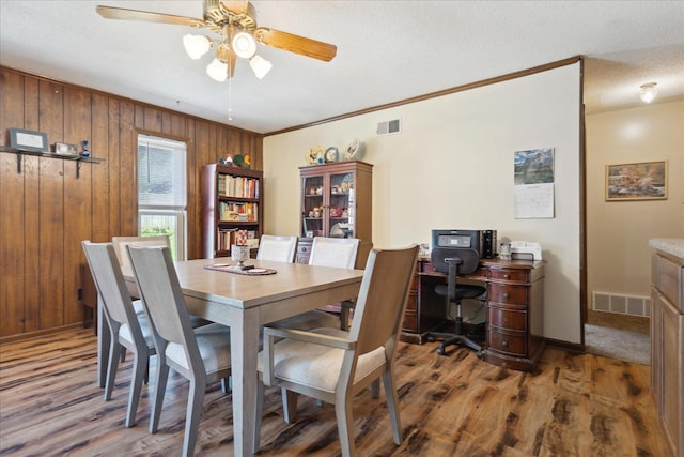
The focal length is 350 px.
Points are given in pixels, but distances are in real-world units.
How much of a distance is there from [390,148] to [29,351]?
3828 millimetres

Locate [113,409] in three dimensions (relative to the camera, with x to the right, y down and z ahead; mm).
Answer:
(-1286, 1018, 1953)

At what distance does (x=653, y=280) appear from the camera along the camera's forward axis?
71.9 inches

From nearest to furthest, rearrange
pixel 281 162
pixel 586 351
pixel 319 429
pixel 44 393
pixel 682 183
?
pixel 319 429
pixel 44 393
pixel 586 351
pixel 682 183
pixel 281 162

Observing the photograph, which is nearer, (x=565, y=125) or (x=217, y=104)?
(x=565, y=125)

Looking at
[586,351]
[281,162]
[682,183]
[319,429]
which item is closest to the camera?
[319,429]

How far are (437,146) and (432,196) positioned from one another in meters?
0.52

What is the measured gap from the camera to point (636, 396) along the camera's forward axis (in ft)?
6.91

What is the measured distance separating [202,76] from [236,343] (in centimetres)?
276

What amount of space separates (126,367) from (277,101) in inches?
113

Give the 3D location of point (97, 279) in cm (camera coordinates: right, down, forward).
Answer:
(-137, 29, 195)

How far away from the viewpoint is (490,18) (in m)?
2.27

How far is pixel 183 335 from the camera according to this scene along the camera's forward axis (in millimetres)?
1425

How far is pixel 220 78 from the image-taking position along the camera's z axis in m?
2.10

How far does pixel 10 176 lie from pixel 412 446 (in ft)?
12.6

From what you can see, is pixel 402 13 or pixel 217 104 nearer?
pixel 402 13

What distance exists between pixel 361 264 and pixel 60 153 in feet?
10.2

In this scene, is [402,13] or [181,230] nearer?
[402,13]

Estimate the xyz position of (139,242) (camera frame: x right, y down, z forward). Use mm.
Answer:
(-1592, 109, 2725)

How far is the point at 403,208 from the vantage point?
382 cm

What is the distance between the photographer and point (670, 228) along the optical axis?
3.71 metres

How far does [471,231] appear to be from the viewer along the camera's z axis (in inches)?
116

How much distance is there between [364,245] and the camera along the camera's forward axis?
12.7 ft
